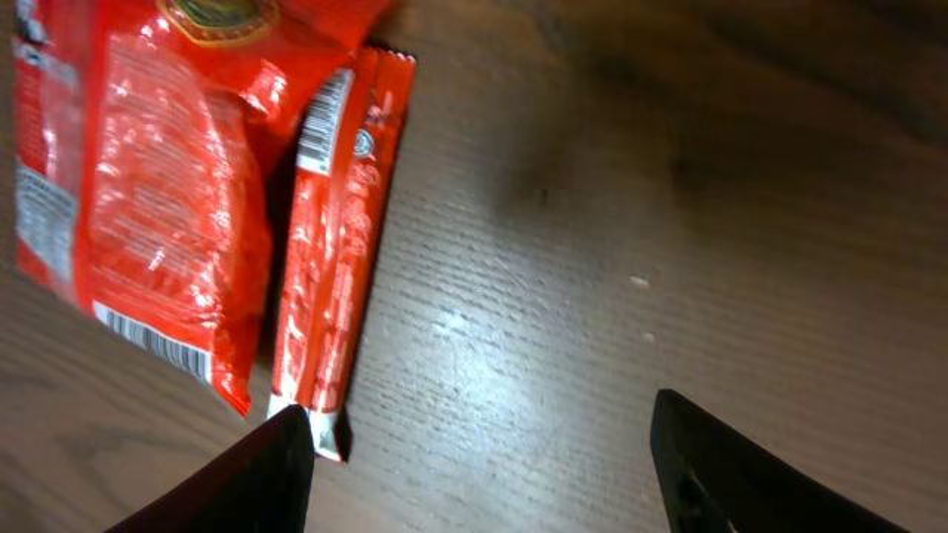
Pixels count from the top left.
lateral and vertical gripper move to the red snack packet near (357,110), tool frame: 34 millimeters to the left and 53 millimeters up.
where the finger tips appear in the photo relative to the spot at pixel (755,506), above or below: Above.
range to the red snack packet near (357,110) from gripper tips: 101 millimeters.
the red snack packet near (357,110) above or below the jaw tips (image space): Above.
